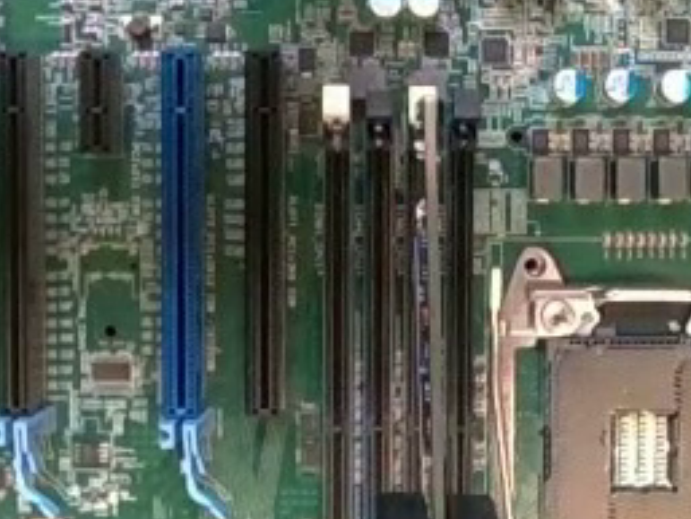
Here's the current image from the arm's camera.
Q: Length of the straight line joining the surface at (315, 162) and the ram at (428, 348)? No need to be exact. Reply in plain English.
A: Best guess: 2 inches.
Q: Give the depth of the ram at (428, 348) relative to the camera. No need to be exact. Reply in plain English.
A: The ram at (428, 348) sits about 11 inches away.
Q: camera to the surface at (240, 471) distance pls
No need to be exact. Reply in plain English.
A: Depth: 11 inches.
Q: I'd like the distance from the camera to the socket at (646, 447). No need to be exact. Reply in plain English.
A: Approximately 11 inches.
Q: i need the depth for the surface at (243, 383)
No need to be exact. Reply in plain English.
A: 11 inches from the camera.
